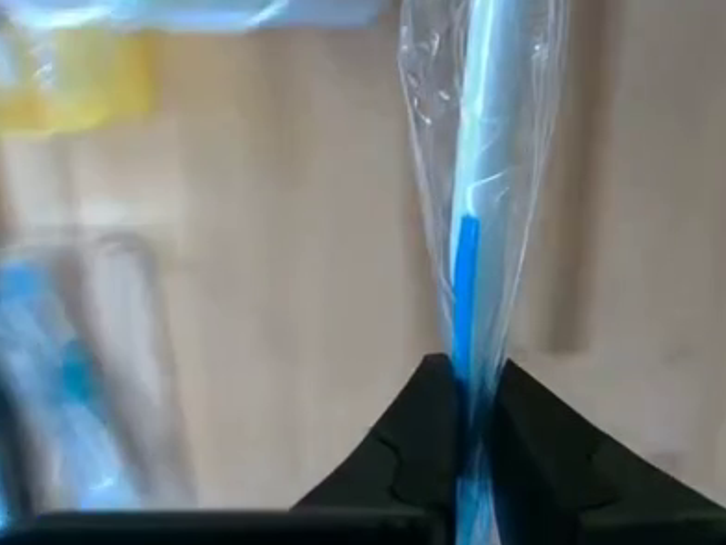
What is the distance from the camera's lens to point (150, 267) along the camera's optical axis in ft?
1.202

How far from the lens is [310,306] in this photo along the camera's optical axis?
322mm

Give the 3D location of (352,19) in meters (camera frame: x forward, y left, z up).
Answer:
(0.261, 0.004, 0.108)

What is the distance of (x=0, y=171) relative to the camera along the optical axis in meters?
0.405

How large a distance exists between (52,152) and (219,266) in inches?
5.28

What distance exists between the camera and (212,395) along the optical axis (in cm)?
36.7

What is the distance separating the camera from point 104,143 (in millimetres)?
361

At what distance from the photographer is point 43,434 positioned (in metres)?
0.417

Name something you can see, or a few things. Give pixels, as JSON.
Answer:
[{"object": "wrapped blue toothbrush", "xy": [465, 269]}]

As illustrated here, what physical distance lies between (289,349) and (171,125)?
0.138 meters

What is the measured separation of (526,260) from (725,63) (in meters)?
0.108

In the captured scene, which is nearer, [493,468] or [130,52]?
[493,468]

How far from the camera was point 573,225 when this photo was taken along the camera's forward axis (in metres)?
0.253

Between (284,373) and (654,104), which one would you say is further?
(284,373)

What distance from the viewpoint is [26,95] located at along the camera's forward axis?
0.377m

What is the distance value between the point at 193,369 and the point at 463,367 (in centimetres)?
29.8

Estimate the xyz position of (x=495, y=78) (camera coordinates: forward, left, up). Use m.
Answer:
(0.120, -0.027, 0.039)

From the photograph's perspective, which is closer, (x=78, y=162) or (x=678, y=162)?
(x=678, y=162)
